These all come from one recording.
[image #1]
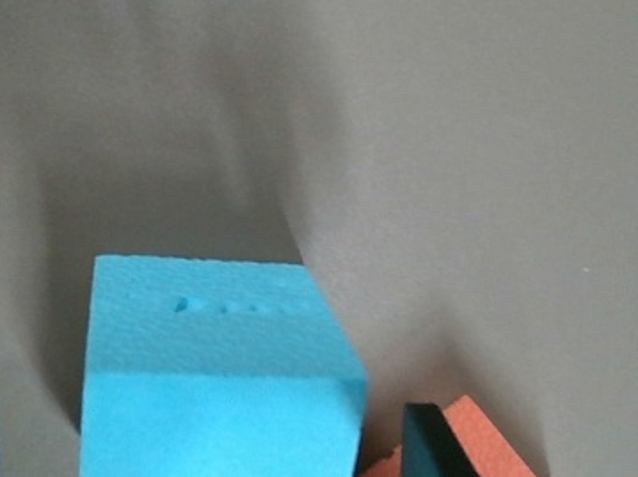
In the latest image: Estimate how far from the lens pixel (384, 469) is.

Around 229 millimetres.

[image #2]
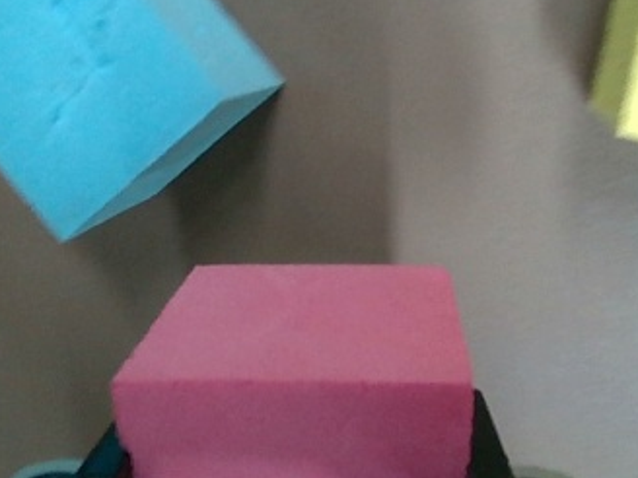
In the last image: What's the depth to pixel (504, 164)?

Around 224 millimetres.

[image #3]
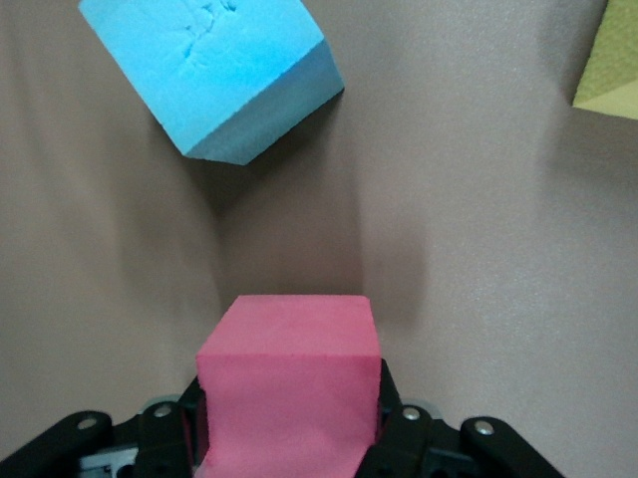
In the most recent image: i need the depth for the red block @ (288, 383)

Around 120 millimetres.

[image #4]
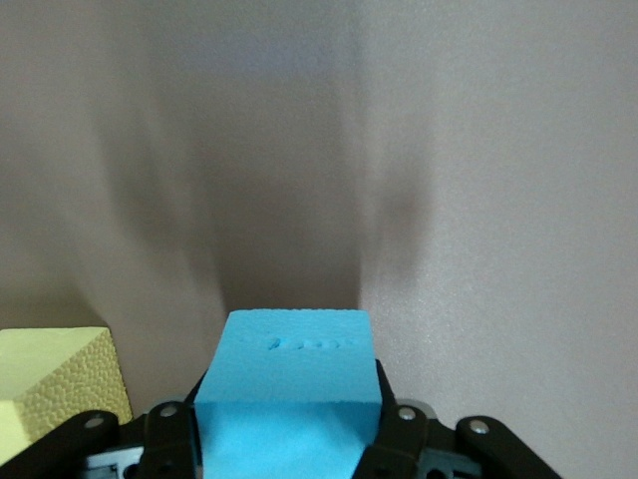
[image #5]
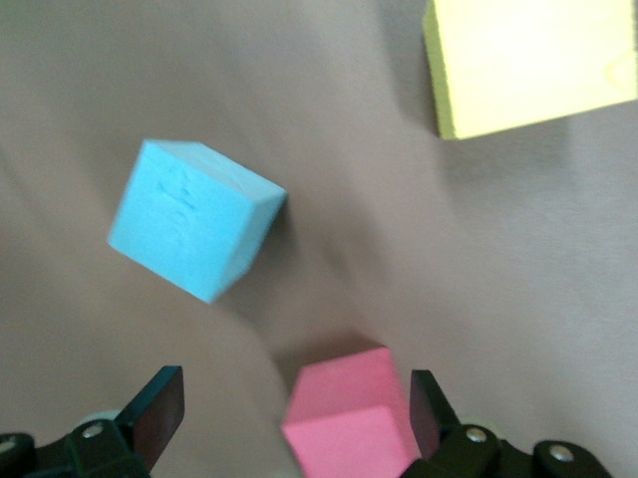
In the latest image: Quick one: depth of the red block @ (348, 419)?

Around 195 millimetres.

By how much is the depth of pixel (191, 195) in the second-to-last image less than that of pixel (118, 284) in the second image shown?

89 millimetres.

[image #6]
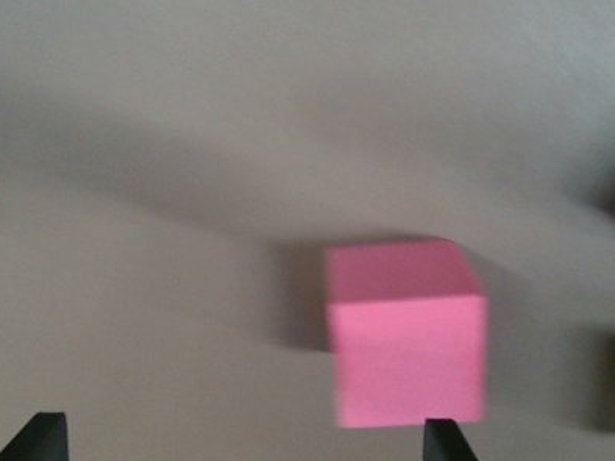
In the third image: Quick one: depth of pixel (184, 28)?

Around 121 millimetres.

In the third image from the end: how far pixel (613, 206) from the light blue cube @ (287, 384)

Around 153 millimetres.

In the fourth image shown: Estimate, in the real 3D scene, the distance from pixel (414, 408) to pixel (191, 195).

Around 130 millimetres.

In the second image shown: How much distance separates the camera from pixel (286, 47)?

Around 230 millimetres.

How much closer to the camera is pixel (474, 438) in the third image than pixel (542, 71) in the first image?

96 millimetres.

